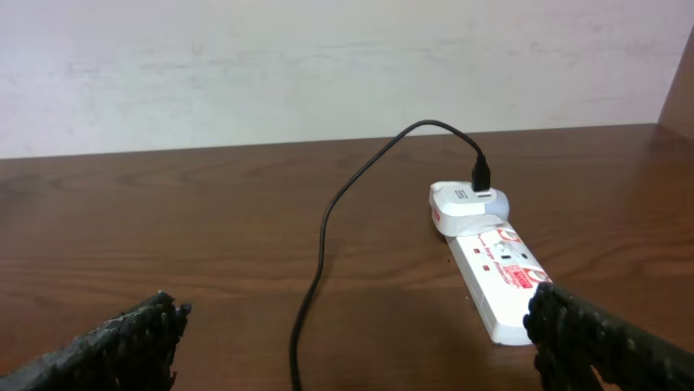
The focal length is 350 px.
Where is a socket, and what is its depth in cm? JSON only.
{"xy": [501, 273], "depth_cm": 29.1}
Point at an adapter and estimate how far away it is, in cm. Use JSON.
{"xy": [461, 203], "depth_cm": 33.2}
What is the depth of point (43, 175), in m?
0.554
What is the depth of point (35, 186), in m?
0.527
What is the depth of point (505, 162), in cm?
51.9
